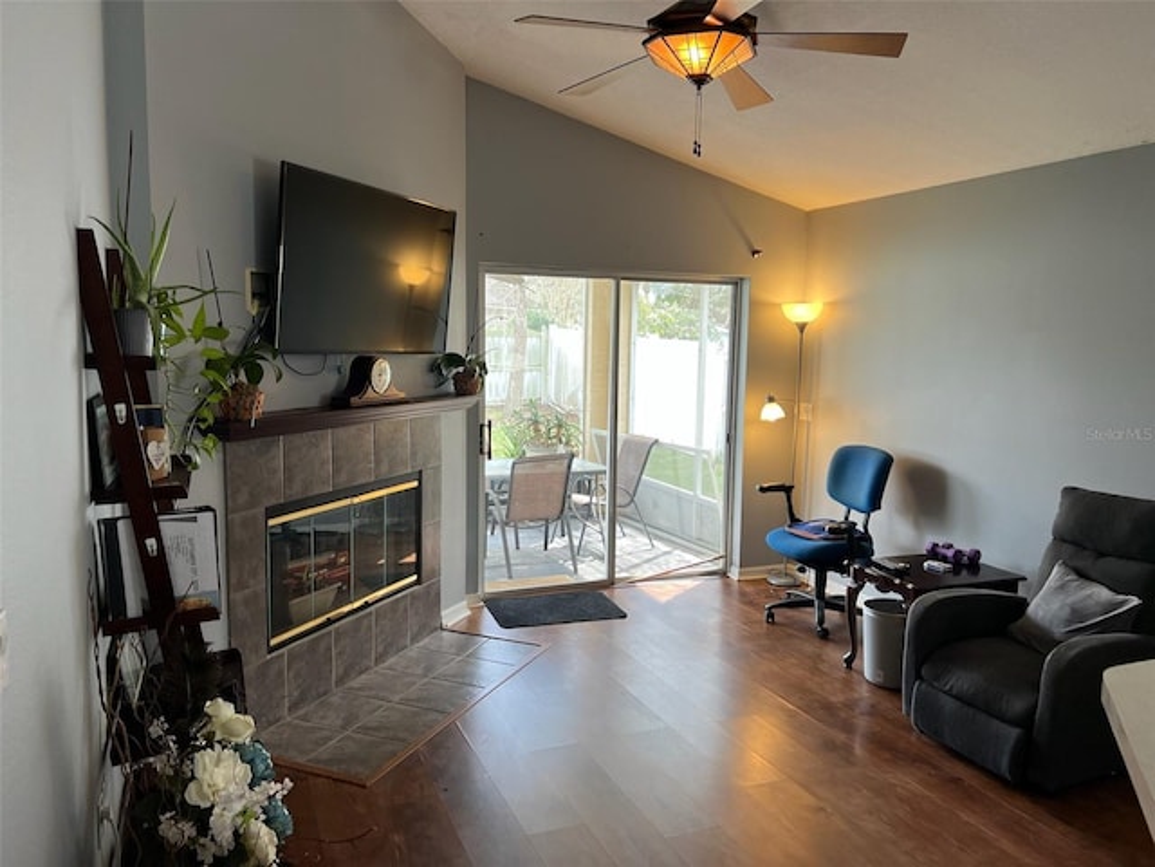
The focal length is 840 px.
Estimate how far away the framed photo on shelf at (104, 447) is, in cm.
190.5
